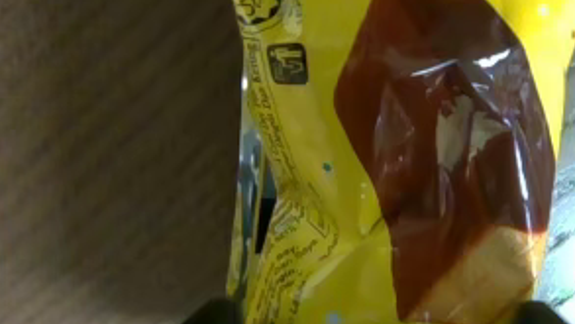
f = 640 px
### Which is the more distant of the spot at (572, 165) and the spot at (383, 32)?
The spot at (572, 165).

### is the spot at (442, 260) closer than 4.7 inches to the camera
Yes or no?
Yes.

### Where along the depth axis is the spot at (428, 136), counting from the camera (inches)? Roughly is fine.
3 inches.

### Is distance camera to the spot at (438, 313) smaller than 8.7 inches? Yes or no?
Yes.

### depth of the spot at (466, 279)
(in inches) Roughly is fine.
3 inches.

